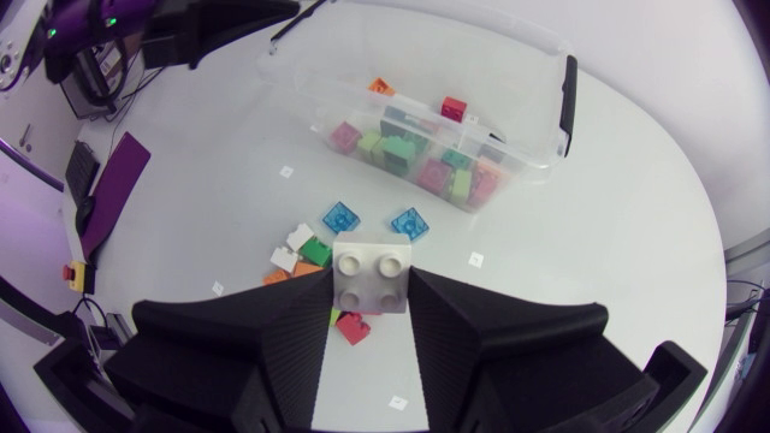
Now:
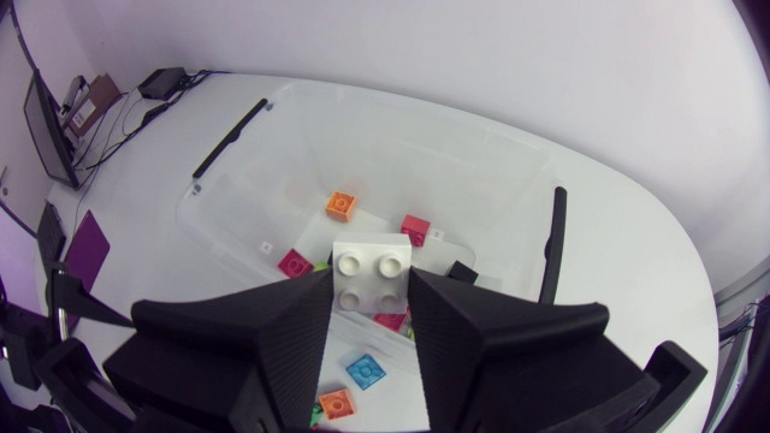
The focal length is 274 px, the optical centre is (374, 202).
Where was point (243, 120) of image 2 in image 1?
[315, 4]
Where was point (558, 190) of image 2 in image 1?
[569, 58]
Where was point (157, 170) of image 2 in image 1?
[202, 83]
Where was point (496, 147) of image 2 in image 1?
[520, 32]
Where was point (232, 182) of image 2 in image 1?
[303, 51]
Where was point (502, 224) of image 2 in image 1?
[528, 102]
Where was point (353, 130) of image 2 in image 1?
[404, 20]
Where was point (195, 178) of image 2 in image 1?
[273, 41]
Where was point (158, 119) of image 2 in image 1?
hidden
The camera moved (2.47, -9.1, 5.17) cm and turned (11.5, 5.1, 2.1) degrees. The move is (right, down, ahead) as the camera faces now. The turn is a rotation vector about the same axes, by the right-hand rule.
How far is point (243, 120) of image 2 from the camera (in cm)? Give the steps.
Match in image 1: (315, 4)
Lens distortion: too large to triangulate
Depth ~ 23.0 cm
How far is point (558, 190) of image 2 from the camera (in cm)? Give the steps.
Match in image 1: (569, 58)
Lens distortion: too large to triangulate
Depth ~ 16.5 cm
